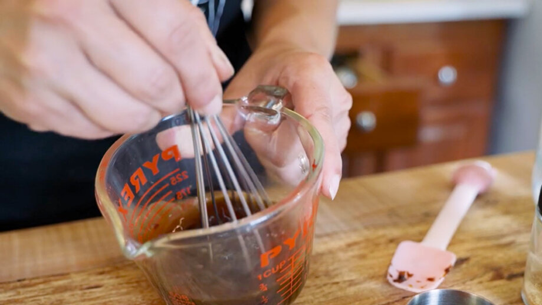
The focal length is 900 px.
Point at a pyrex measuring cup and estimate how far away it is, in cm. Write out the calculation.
Position in the image: (223, 251)
Edge pixels: (96, 187), (311, 240)
Span in pixels = sqrt((311 - 96)^2 + (240 - 187)^2) = 221 px
Physical span ≈ 9.8 cm
Depth = focal length * physical span / span in pixels = 900 * 9.8 / 221 = 39.9 cm
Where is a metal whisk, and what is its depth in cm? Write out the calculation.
Position in the image: (223, 170)
Edge pixels: (189, 106), (237, 217)
Span in pixels = sqrt((237 - 189)^2 + (217 - 106)^2) = 121 px
Physical span ≈ 5.8 cm
Depth = focal length * physical span / span in pixels = 900 * 5.8 / 121 = 43.1 cm
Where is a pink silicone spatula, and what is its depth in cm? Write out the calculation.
Position in the image: (437, 238)
Edge pixels: (404, 289), (486, 162)
Span in pixels = sqrt((486 - 404)^2 + (289 - 162)^2) = 151 px
Physical span ≈ 7.8 cm
Depth = focal length * physical span / span in pixels = 900 * 7.8 / 151 = 46.5 cm
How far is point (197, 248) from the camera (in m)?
0.36
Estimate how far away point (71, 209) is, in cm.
55.3
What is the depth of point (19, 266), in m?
0.46
